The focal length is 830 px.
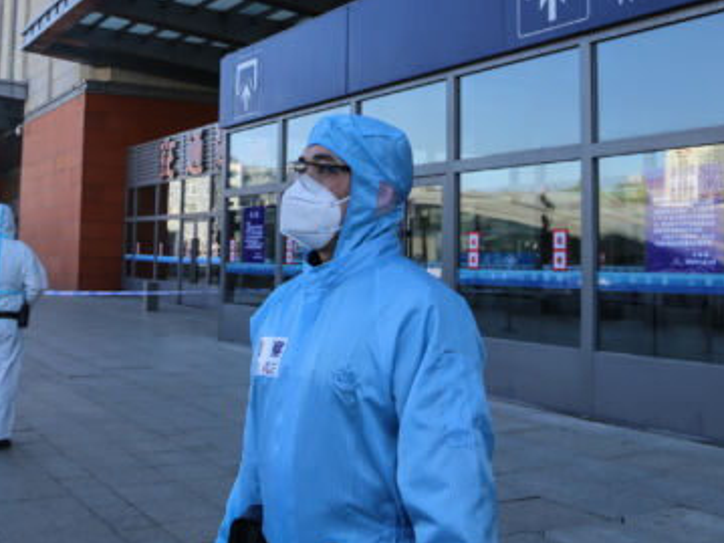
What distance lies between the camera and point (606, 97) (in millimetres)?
7852

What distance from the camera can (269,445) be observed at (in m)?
1.84

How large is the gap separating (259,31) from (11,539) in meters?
17.3

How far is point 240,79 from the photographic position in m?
13.1

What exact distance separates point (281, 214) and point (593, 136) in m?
6.50

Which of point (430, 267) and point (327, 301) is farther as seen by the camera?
point (430, 267)

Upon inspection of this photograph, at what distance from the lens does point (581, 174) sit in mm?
8060

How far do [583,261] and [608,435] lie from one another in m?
1.61

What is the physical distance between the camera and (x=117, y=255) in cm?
2412

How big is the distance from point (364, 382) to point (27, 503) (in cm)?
398

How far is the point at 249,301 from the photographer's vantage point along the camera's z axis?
13.1 metres

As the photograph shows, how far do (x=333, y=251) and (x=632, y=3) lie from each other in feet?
20.7

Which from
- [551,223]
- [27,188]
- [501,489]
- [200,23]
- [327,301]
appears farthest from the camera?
[27,188]

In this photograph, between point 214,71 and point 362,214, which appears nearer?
point 362,214

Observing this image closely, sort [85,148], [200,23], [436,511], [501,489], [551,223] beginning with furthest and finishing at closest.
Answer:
[85,148] > [200,23] > [551,223] > [501,489] > [436,511]

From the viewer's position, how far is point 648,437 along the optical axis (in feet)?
23.6

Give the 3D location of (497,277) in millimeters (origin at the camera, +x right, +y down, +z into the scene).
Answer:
(1404, 49, 9014)

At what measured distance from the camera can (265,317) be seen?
6.62 feet

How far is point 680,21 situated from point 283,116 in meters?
6.31

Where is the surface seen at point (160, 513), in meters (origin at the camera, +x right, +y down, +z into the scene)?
(-1.17, 1.39, 4.83)

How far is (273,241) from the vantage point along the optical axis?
1243cm

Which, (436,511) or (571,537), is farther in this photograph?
(571,537)

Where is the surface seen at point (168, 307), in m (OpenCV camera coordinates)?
(-4.81, 0.89, 20.33)
